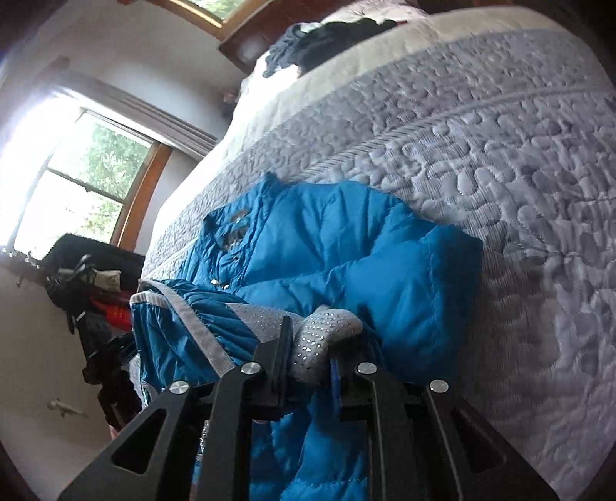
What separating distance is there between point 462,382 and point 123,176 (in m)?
2.366

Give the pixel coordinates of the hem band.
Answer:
(189, 312)

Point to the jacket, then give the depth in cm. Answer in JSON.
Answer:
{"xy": [346, 251], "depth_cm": 17.3}

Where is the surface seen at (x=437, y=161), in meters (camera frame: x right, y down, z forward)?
(0.110, -0.085, 0.164)

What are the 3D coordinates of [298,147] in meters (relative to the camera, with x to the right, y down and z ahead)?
(-0.012, -0.157, 0.297)

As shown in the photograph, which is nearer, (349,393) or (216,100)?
(349,393)

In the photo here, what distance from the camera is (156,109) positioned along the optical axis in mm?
1508

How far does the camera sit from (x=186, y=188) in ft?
2.188

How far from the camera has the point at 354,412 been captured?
6.5 cm

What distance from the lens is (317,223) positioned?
206 millimetres

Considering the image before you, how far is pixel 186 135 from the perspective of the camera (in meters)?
1.765

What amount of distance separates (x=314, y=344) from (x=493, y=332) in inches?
4.53

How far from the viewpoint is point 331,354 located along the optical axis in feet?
0.300

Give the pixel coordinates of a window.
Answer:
(77,173)

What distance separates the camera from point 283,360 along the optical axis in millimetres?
85

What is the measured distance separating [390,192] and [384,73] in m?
0.206

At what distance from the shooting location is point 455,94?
15.9 centimetres

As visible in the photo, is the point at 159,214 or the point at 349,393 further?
the point at 159,214

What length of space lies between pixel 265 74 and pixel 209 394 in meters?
2.289
